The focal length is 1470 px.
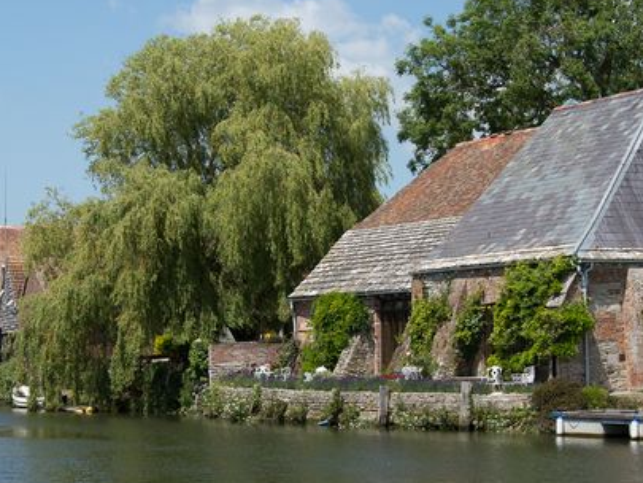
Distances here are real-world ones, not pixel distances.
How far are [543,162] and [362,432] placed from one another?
939cm

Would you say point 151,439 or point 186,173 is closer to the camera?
point 151,439

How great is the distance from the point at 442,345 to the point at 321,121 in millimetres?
10622

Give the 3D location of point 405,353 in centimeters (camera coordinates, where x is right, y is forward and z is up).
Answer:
(228, 3979, -304)

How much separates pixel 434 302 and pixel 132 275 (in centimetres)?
1052

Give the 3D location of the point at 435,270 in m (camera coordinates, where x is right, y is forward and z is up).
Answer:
(3.00, 38.51, -0.77)

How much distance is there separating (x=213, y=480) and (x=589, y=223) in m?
13.7

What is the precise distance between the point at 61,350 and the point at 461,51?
16396mm

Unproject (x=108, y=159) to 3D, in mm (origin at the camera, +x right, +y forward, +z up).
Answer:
(-7002, 48520, 2685)

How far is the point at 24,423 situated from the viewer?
4436cm

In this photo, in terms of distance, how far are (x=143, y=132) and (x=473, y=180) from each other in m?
11.1

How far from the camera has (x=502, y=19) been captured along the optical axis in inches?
1905

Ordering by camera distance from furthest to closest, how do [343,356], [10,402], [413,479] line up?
[10,402], [343,356], [413,479]

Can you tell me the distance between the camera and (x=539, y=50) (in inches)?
1870

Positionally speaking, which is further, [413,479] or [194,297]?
[194,297]

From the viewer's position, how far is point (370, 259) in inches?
1660

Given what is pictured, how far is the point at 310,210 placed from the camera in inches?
1746

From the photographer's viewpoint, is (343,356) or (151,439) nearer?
(151,439)

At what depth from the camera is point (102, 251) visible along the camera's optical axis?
151 ft

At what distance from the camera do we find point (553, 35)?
1893 inches

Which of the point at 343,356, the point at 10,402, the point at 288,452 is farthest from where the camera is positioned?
the point at 10,402

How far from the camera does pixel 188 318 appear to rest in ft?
148

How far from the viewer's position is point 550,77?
4816 cm
